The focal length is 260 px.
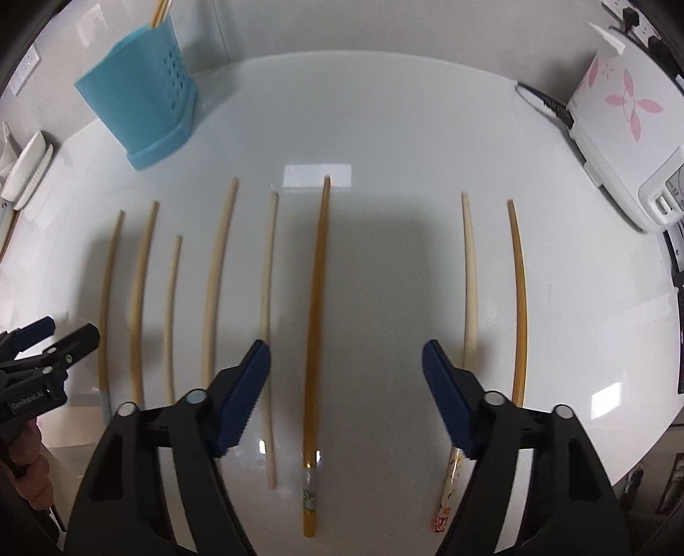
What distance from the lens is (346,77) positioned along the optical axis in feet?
0.770

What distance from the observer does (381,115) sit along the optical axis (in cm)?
21.0

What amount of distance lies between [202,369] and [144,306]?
0.070 m

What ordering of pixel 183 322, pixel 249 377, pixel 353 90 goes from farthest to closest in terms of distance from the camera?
pixel 353 90, pixel 183 322, pixel 249 377

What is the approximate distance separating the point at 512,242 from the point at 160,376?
0.873ft

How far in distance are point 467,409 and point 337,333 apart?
90 mm

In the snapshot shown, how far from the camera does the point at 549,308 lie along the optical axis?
152 mm

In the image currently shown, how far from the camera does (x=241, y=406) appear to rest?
0.252 ft

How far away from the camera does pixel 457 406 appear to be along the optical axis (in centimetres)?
7.4

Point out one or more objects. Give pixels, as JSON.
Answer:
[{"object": "holder", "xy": [142, 93]}, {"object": "bowls", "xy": [30, 170]}]

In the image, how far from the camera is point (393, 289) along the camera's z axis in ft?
0.511

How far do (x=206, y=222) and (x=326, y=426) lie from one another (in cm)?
15.9

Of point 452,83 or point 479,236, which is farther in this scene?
point 452,83

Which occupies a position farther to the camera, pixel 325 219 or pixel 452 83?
pixel 452 83

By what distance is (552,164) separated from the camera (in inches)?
7.97

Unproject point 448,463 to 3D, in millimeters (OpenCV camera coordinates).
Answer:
(60, 110, 120)

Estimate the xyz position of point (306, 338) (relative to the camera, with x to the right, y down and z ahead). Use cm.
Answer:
(-2.3, 3.4, 14.6)

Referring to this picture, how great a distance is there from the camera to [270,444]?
124 millimetres
